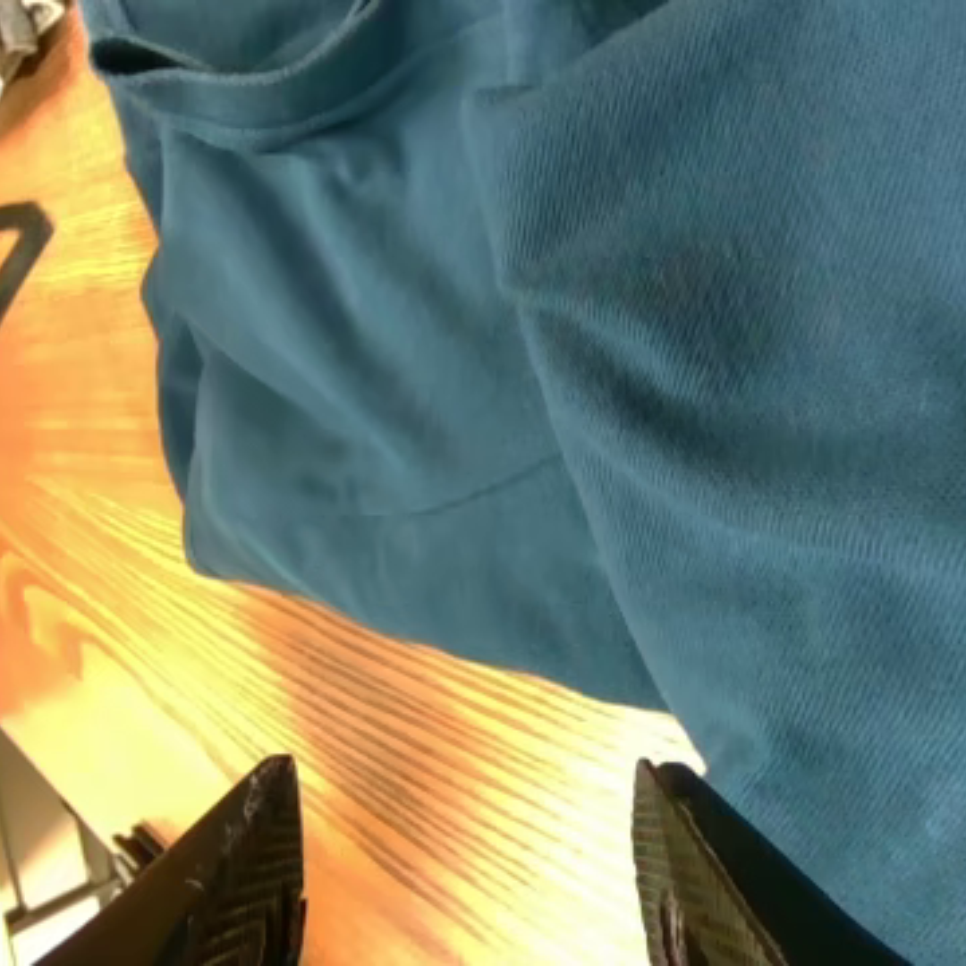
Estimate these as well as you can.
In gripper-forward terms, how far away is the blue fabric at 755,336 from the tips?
about 9.8 cm
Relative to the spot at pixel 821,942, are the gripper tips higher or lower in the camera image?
higher
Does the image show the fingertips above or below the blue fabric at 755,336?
below
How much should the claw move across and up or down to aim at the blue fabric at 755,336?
right 5.3 cm, up 2.5 cm
